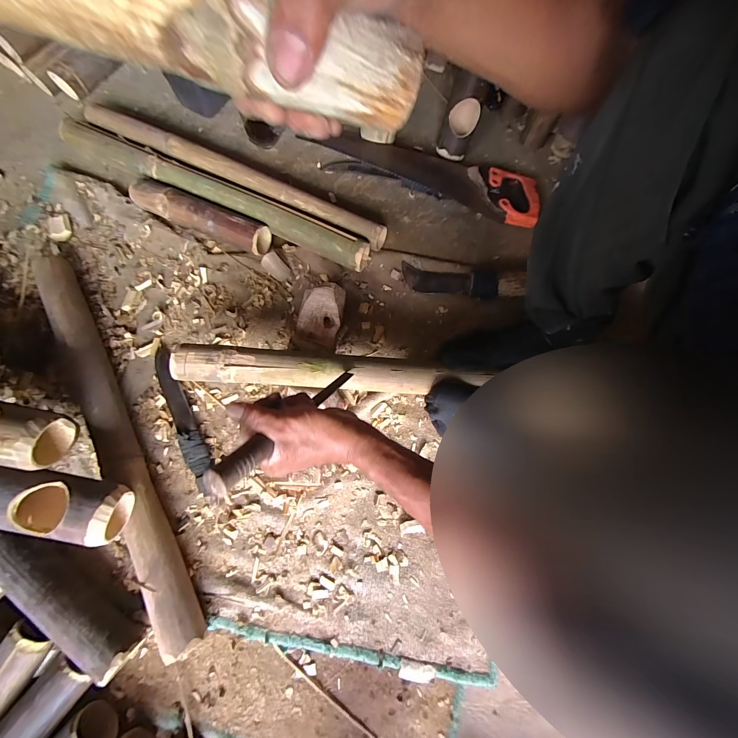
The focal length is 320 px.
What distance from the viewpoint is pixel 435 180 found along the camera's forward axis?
0.638 m

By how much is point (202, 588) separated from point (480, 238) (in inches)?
29.87

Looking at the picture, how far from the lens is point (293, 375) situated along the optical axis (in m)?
0.465

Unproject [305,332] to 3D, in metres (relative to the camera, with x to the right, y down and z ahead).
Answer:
(-0.109, -0.063, 0.544)

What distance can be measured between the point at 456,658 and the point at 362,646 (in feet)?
0.427

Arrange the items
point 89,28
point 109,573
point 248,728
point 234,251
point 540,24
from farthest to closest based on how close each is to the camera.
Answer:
point 234,251 → point 109,573 → point 248,728 → point 540,24 → point 89,28

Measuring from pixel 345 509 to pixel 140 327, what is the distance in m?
0.470

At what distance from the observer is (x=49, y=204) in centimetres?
62.1

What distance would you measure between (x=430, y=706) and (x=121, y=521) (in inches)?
18.69

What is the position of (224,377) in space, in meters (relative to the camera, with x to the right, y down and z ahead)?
(-0.207, 0.012, 0.459)

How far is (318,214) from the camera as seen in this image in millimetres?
600

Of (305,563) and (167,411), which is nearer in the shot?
(305,563)

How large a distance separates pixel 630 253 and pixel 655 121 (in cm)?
9.1

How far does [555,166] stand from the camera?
0.686 meters

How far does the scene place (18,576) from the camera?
408 millimetres

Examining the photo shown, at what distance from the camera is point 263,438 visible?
1.003 ft

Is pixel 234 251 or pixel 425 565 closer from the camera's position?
pixel 425 565

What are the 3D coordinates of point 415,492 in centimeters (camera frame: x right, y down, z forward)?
(4.3, 11.4, 29.7)

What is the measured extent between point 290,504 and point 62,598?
0.297m

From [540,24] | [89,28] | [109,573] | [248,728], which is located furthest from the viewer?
[109,573]

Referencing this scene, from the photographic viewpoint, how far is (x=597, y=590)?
16.3 cm

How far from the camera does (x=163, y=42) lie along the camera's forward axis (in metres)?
0.146

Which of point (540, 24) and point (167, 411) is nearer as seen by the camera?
point (540, 24)
